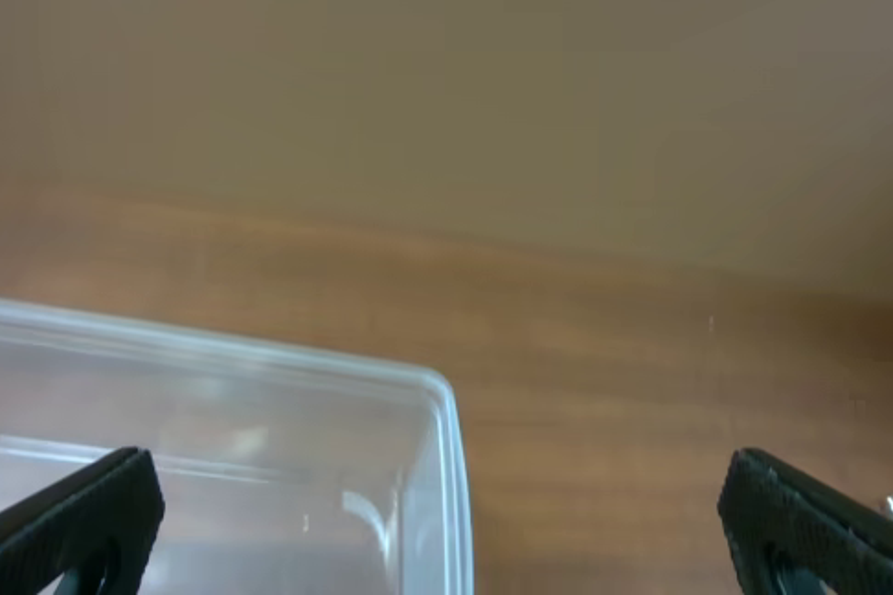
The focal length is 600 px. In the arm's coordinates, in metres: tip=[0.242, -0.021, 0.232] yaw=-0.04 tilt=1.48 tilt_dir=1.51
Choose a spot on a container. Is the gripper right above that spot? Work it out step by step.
Container: at (300, 437)
Spot straight below the gripper: below the image
Gap right in the image: about -0.043 m
Gap up in the image: about 0.194 m
Image right, in the arm's axes = (cos(yaw), sin(yaw)) = (cos(-0.04), sin(-0.04)) = (0.999, -0.040)
Image up, in the arm's axes = (-sin(yaw), cos(yaw)) = (0.040, 0.999)
Move = gap right * image right + gap up * image up = -0.043 * (0.999, -0.040) + 0.194 * (0.040, 0.999) = (-0.035, 0.196) m
Goal = tip + move = (0.242, -0.021) + (-0.035, 0.196) = (0.207, 0.175) m
Length of the move = sqrt((-0.035)^2 + 0.196^2) = 0.199 m
Lined up (within 0.02 m)? 0.199 >= 0.02, so no
